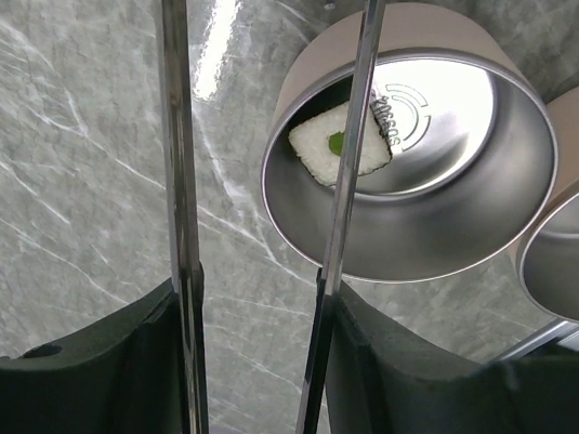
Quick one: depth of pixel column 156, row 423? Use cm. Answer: 9.0
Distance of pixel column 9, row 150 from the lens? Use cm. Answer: 25.9
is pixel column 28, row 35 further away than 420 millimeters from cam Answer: Nope
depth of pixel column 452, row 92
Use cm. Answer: 20.8
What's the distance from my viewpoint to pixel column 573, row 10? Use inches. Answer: 7.2
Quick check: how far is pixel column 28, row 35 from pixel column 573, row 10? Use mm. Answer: 253
